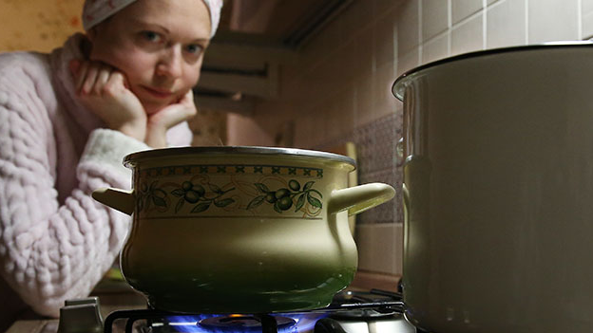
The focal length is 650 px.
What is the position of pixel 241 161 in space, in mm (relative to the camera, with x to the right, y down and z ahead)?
(-36, -3, 444)

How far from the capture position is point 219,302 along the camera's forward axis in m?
0.45

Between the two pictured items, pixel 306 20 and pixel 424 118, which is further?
pixel 306 20

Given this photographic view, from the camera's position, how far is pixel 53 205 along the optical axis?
3.09 ft

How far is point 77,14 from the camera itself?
4244 mm

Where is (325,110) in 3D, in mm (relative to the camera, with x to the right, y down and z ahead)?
(85, -163, 1896)

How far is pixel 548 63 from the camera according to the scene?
11.8 inches

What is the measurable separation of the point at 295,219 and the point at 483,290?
0.17 m

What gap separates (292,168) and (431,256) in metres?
0.14

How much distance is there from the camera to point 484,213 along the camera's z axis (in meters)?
0.31

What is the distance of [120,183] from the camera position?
942 mm

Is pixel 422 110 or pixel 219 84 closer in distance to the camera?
pixel 422 110

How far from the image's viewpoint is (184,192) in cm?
45

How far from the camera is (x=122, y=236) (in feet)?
3.08

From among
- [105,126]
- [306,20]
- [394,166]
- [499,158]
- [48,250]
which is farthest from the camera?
[306,20]

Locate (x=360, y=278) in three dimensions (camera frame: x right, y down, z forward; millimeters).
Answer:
(128, 223, 1295)

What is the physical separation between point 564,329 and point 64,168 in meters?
0.92

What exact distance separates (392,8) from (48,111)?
0.79 m

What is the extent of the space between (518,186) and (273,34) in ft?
6.18

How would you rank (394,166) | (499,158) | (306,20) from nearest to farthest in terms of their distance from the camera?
(499,158), (394,166), (306,20)

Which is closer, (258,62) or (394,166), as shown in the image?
(394,166)

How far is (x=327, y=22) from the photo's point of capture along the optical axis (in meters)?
1.84

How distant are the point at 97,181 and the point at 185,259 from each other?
535mm
